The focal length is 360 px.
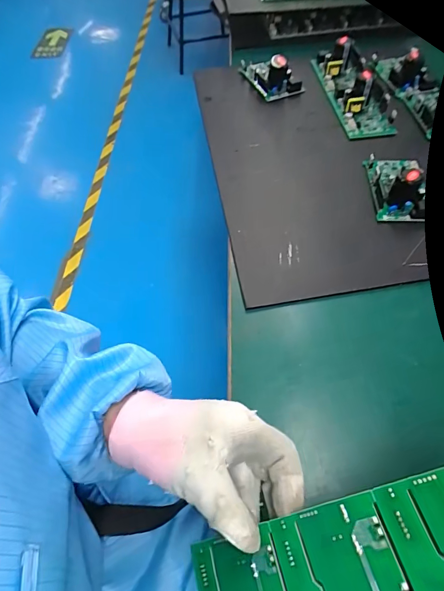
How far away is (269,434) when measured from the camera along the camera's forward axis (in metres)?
0.24

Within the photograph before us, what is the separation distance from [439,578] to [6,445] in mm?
224

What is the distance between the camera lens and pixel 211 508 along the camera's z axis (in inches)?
8.75

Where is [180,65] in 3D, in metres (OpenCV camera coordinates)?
(-0.227, -1.245, 1.939)

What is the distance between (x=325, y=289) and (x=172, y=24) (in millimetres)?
2049

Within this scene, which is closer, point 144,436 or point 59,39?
point 144,436

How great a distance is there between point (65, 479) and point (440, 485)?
220mm

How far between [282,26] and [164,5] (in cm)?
173.9

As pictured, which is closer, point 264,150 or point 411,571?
point 411,571

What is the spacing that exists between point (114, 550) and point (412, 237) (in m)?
0.45

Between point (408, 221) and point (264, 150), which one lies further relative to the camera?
point (264, 150)

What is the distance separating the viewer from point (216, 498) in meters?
0.22

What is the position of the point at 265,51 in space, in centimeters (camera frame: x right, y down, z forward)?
(8.0, -44.5, 65.5)

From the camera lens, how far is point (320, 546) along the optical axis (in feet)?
0.68

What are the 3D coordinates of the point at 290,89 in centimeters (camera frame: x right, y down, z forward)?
(11.1, -33.2, 57.8)

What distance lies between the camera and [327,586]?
0.652 ft

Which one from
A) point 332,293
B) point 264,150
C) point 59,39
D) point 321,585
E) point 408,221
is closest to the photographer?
point 321,585

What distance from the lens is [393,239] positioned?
16.63 inches

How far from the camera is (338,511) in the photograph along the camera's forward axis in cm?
20.7

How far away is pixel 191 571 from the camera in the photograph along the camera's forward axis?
36.3 centimetres

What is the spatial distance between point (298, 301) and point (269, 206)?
0.13m

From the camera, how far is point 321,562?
204mm

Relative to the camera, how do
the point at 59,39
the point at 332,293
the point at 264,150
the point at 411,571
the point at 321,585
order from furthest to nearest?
1. the point at 59,39
2. the point at 264,150
3. the point at 332,293
4. the point at 321,585
5. the point at 411,571
